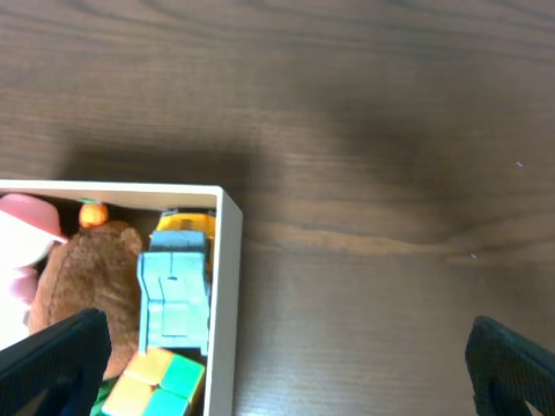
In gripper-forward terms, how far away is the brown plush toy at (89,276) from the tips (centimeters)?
About 12.9 cm, forward only.
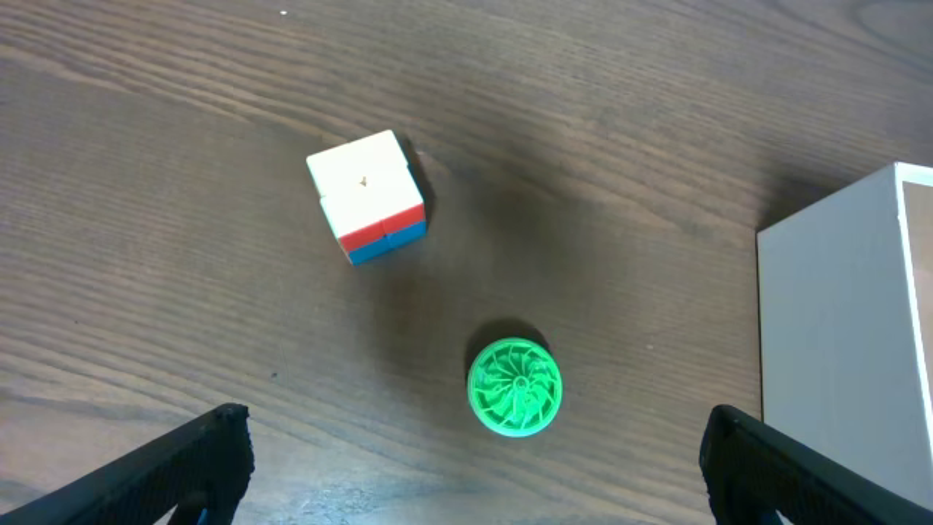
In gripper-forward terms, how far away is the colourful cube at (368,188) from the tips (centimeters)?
About 16.9 cm, forward only.
